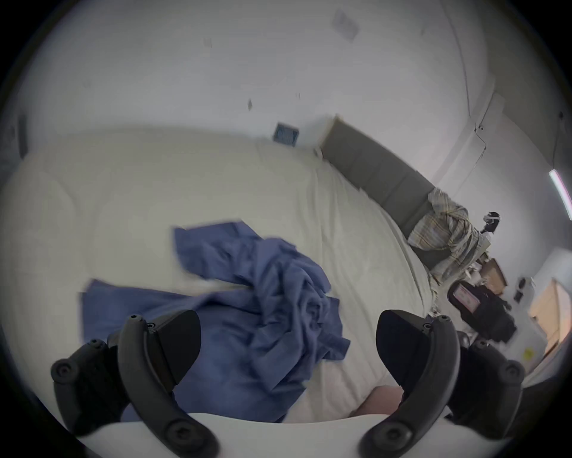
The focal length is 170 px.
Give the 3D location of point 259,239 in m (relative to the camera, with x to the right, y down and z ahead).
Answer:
(-0.057, 0.020, 0.356)

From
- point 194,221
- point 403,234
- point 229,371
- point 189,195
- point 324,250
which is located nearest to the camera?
point 229,371

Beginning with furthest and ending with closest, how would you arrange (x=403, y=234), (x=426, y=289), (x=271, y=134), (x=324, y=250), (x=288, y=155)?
(x=271, y=134) > (x=288, y=155) > (x=403, y=234) > (x=426, y=289) > (x=324, y=250)

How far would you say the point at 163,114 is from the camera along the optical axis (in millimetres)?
597

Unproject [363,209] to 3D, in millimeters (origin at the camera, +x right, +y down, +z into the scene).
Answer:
(353, -94, 726)

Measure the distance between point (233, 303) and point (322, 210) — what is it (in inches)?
16.65

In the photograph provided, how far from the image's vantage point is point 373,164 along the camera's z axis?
83.3cm

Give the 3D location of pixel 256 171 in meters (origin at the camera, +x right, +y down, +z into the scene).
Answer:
(-0.108, -0.215, 0.593)

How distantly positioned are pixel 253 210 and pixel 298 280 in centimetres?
23.5

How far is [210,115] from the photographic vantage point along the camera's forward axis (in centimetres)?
73.8

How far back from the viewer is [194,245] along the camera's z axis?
0.900 feet

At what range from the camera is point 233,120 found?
2.712ft

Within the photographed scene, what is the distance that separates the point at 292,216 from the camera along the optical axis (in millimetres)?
480

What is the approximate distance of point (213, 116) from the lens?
29.69 inches

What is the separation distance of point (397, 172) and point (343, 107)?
0.713 metres

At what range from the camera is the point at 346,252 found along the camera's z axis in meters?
0.474

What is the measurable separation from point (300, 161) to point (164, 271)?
811 mm

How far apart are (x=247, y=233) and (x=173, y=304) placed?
0.200 meters

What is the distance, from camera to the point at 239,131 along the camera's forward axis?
0.894m

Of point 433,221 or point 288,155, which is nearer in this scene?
point 433,221

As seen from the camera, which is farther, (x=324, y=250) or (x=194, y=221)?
(x=324, y=250)

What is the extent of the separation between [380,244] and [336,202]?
0.235 metres

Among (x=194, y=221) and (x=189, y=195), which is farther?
(x=189, y=195)
